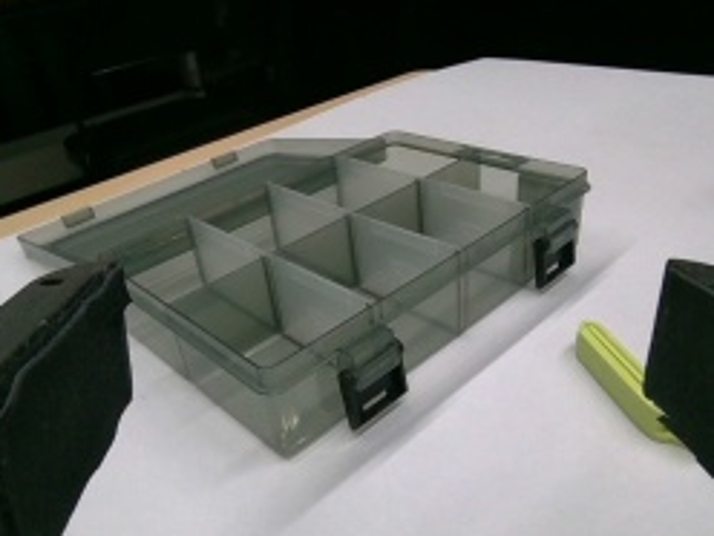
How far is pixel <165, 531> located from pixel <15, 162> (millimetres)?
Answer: 1481 mm
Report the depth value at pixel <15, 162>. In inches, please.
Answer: Its depth is about 56 in.
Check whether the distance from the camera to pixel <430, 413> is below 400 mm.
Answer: Yep.
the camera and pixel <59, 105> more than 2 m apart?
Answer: Nope.
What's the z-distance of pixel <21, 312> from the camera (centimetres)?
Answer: Estimated at 8 cm.
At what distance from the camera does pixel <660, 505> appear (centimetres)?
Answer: The camera is 18 cm from pixel <660, 505>.
